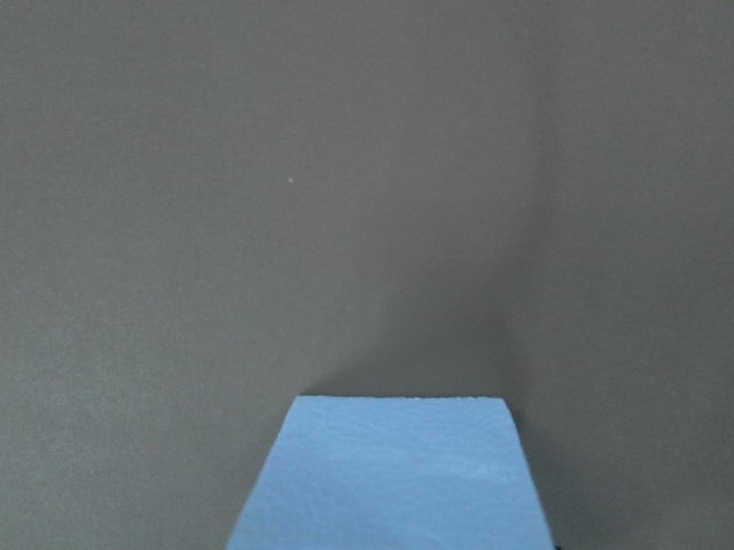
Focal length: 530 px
If I'm looking through this camera, how far away is the surface at <594, 462> (mm)? Return JSON.
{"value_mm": 152}
Does the gap between the lens and the surface at <422, 409> exceed 300 mm? Return JSON.
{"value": false}
What's the camera depth reading for the surface at <77, 60> (mm)? Return JSON.
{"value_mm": 137}
At what distance from the camera does the surface at <240, 205> appear (mm)? Return JSON.
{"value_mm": 143}
Checking: how far is the surface at <458, 62> from the surface at <240, 205> (mm)? Return JSON.
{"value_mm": 67}
How do the surface at <458, 62> and the surface at <59, 345> compare, which is closer to the camera? Return JSON.
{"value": "surface at <458, 62>"}
